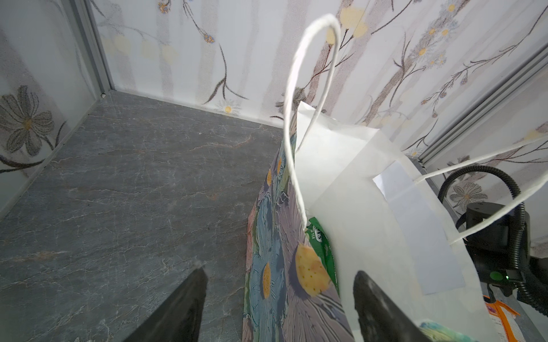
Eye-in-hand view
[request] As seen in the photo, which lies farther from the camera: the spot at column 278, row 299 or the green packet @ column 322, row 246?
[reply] I'd go with the green packet @ column 322, row 246.
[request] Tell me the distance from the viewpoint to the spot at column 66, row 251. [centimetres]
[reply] Looks like 27.4 cm.
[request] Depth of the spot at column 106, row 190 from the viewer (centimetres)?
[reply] 33.9 cm.
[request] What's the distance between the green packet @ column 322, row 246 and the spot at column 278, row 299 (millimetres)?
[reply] Best guess: 181 mm.
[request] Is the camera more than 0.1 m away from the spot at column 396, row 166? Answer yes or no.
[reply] Yes.
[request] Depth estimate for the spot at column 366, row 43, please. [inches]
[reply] The depth is 20.4 in.
